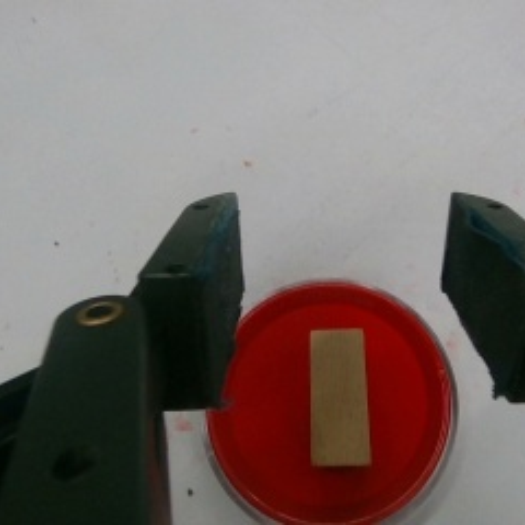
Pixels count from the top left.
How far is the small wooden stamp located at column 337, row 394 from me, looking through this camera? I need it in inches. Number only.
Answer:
4.9
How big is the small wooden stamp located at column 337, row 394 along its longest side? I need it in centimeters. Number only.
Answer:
3.5
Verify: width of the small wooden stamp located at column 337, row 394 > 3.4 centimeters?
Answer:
Nope
